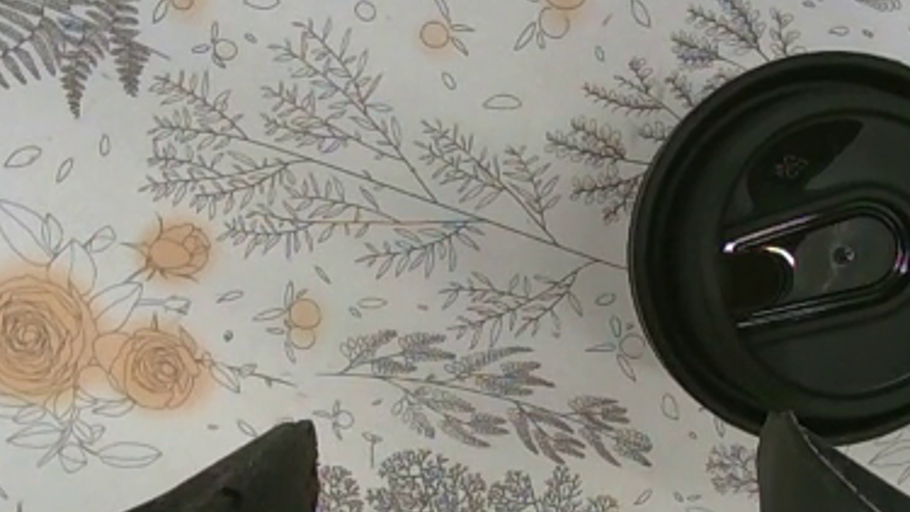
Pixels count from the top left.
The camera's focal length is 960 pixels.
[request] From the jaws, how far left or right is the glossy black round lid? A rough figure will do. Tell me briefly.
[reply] That's 6 cm right.
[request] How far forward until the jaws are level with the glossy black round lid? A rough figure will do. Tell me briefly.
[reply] Roughly 7 cm ahead of the tips.
